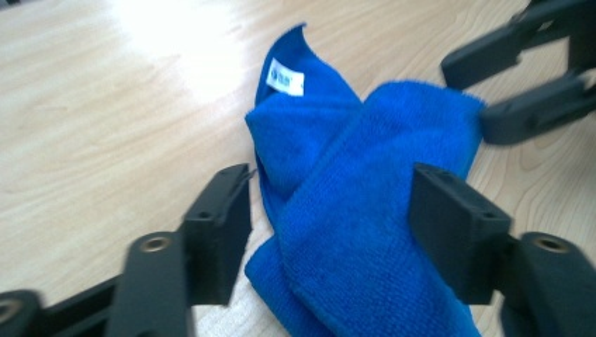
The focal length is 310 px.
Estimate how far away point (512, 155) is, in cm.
21.7
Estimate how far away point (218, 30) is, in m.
0.299
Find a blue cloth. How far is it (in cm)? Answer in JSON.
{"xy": [346, 280], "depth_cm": 13.0}
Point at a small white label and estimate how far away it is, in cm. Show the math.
Position in the image: (284, 79)
Opposite edges: (269, 71), (302, 88)
Span in pixels = √((302 - 269)² + (88 - 71)²) = 37 px
Actual span ≈ 2.7 cm
Depth = focal length · actual span / span in pixels = 310 · 2.7 / 37 = 22.6 cm
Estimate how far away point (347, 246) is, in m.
0.135
